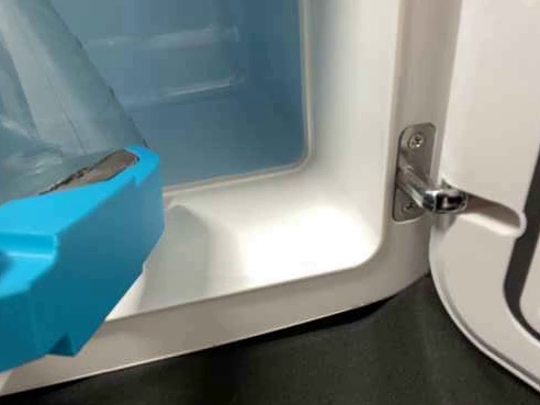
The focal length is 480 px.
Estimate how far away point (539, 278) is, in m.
0.132
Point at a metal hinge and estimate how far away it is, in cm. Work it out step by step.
Pixel: (418, 195)
Edges: (418, 124), (431, 212)
Span in pixels = √((431 - 418)² + (212 - 124)²) = 89 px
Physical span ≈ 2.8 cm
Depth = focal length × physical span / span in pixels = 480 × 2.8 / 89 = 15.1 cm
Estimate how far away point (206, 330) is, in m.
0.179
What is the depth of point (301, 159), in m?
0.235
